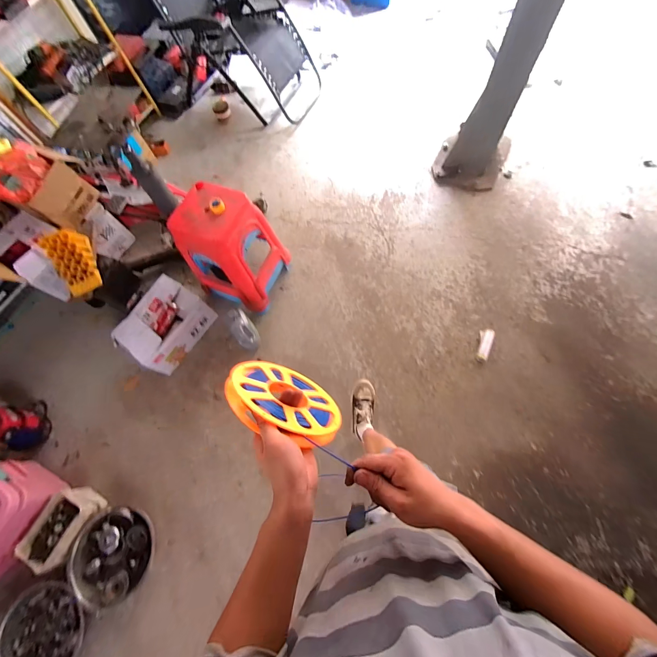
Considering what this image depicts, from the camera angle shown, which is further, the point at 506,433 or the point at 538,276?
the point at 538,276

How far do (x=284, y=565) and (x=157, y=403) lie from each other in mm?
1474

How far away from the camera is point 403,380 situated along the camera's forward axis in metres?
1.516

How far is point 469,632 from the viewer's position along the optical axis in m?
0.235

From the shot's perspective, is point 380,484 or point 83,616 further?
point 83,616

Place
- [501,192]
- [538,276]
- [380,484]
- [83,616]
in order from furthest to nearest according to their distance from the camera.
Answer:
[501,192]
[538,276]
[83,616]
[380,484]

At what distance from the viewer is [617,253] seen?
1747mm

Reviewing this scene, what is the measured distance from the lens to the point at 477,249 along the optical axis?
69.95 inches

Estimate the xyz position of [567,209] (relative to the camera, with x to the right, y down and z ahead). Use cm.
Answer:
(152.4, -76.2, 190.6)

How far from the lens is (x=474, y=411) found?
4.778 ft

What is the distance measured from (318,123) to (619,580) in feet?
10.186

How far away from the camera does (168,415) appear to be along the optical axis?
1.531 metres

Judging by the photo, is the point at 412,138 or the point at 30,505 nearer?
the point at 30,505

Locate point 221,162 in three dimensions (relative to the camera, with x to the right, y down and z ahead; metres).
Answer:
(-0.787, -1.216, 2.192)

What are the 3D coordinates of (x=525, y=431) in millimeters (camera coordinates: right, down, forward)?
(941, 492, 1424)

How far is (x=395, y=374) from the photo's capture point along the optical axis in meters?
1.521

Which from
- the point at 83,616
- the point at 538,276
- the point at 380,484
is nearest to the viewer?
the point at 380,484

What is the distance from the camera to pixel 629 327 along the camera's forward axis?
1664 mm

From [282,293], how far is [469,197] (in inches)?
54.54

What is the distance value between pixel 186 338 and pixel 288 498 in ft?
4.570

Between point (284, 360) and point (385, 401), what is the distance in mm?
569

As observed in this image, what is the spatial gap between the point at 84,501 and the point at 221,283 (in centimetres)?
113.6

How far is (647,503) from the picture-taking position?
1.323m
